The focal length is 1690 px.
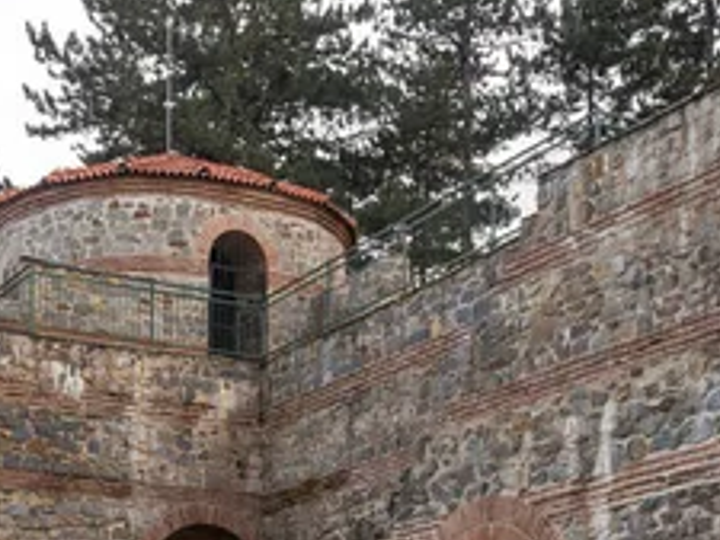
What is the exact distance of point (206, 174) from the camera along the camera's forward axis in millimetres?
21397

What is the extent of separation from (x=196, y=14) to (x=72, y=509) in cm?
1818

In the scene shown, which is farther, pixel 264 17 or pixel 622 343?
pixel 264 17

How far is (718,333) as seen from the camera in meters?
12.6

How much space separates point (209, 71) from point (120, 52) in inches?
77.2

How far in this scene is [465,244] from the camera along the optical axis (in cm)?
2737

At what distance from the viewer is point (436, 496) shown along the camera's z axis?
615 inches

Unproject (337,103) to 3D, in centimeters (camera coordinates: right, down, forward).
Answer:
(-45, -323, 3317)

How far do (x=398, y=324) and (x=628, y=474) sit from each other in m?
4.06

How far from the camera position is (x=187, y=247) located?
2104cm

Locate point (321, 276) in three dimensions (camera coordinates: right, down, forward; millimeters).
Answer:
(-467, 78, 20392)

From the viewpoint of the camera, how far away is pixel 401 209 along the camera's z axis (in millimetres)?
32201

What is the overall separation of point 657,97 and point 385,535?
47.9 ft

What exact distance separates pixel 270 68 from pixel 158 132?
102 inches

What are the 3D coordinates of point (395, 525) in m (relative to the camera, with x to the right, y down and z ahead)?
(0.33, 2.45, 16.21)

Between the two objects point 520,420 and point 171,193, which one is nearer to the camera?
point 520,420

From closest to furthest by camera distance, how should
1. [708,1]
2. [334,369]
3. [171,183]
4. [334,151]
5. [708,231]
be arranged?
[708,231] → [334,369] → [171,183] → [708,1] → [334,151]

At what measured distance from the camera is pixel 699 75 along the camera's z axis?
1097 inches

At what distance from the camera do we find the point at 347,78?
33206mm

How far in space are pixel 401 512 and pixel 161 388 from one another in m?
3.61

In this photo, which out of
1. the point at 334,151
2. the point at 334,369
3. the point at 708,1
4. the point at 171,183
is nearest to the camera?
the point at 334,369

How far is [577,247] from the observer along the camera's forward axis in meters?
14.3

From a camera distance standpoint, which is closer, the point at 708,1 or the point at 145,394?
the point at 145,394
